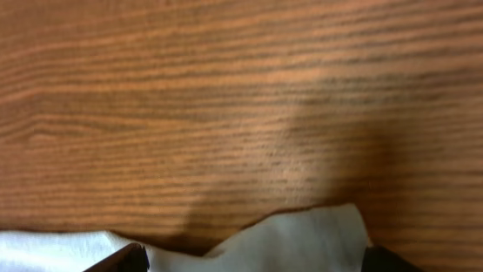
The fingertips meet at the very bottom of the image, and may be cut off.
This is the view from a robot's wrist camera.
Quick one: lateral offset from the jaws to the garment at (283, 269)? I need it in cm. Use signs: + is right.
+1.2

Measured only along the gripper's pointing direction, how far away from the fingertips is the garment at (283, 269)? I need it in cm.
1.1

